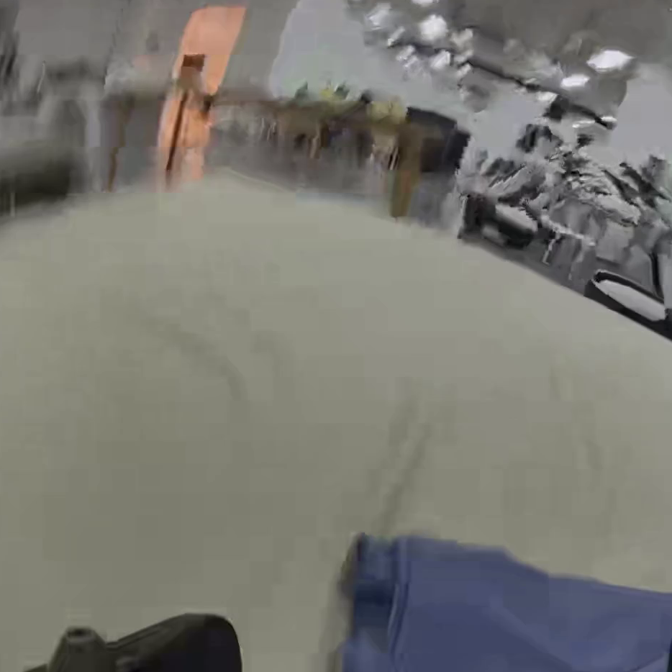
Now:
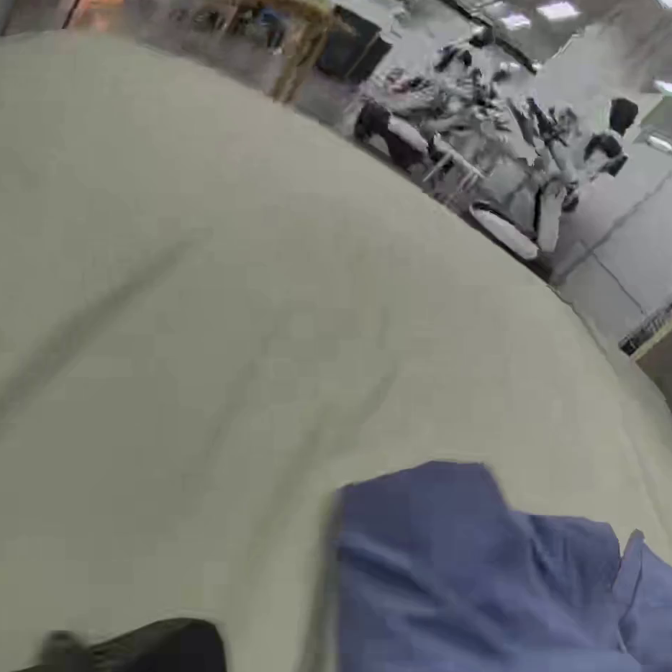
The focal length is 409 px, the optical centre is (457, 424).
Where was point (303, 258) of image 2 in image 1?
[518, 392]
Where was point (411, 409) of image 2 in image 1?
[636, 514]
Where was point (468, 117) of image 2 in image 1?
[564, 188]
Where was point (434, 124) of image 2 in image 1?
[536, 202]
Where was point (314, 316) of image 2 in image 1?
[548, 447]
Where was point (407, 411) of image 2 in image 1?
[634, 517]
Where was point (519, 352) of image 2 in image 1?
out of view
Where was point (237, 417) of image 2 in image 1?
[533, 547]
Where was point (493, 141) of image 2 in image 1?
[596, 208]
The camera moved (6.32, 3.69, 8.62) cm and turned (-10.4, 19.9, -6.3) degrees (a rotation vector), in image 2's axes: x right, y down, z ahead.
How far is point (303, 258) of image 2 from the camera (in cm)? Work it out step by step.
Same point in image 1: (518, 392)
Lens distortion: too large to triangulate
Estimated depth: about 33.9 cm
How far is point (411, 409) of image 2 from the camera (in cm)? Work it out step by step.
Same point in image 1: (636, 514)
Lens distortion: too large to triangulate
Estimated depth: about 30.6 cm
